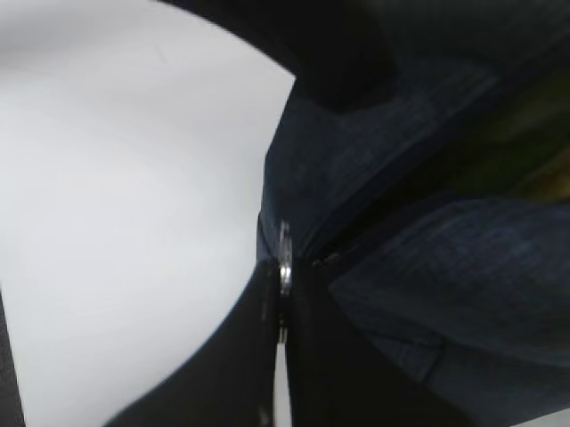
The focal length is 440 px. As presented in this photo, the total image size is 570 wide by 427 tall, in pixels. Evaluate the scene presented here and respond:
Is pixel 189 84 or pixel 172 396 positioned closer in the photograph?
pixel 172 396

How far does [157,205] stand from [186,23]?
224 mm

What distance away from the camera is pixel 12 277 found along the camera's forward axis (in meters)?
0.25

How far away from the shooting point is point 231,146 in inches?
12.84

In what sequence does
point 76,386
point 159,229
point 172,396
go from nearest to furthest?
point 172,396, point 76,386, point 159,229

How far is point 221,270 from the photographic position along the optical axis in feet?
0.86

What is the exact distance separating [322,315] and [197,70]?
1.096 feet

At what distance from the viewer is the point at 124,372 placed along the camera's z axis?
0.22 meters

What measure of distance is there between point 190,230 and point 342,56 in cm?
19.2

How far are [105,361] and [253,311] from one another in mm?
172

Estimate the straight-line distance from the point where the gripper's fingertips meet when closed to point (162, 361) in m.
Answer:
0.14

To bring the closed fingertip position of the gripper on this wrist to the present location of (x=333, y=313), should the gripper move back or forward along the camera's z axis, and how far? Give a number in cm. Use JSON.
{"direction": "back", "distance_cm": 3.3}

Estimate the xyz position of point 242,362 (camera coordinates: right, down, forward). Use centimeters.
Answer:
(-0.7, 2.7, 7.2)

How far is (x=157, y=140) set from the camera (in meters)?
0.33

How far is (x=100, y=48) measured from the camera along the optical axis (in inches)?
15.41

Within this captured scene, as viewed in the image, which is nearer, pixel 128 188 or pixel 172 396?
pixel 172 396

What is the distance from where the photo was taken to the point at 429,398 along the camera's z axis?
0.06 meters

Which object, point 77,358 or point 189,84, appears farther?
point 189,84

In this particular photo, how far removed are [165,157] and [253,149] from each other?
0.06 metres

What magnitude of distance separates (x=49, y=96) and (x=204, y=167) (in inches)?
5.74

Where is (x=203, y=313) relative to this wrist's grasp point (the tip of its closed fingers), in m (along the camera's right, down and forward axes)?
(-0.045, 0.039, 0.123)

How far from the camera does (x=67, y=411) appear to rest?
0.21m

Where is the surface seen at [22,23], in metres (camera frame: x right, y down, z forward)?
(-0.246, -0.162, 0.409)

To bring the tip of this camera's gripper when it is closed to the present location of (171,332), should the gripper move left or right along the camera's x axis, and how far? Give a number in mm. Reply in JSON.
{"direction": "left", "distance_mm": 61}

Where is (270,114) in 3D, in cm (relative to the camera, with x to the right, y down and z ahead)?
(-1.3, -6.7, 35.2)

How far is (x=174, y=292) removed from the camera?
0.822ft

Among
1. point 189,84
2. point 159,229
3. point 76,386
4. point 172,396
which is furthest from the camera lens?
point 189,84
